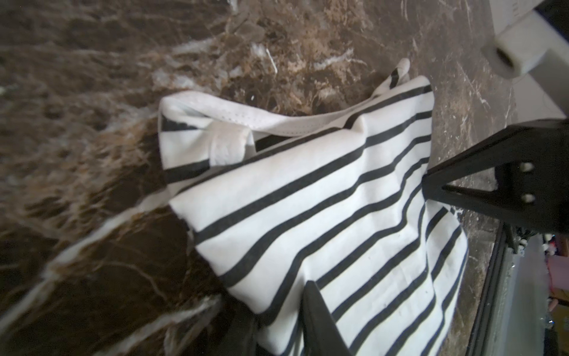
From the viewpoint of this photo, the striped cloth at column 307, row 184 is 9.2 centimeters away.
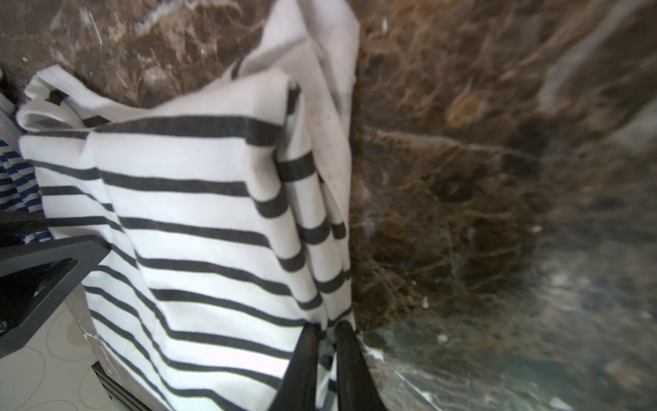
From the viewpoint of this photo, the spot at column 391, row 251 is 7.7 centimeters away.
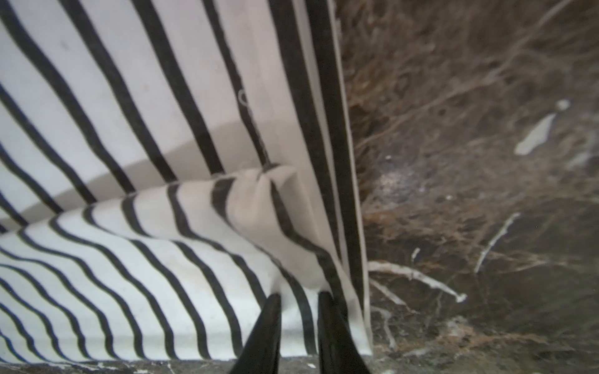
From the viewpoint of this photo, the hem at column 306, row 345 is 10.8 centimeters away.
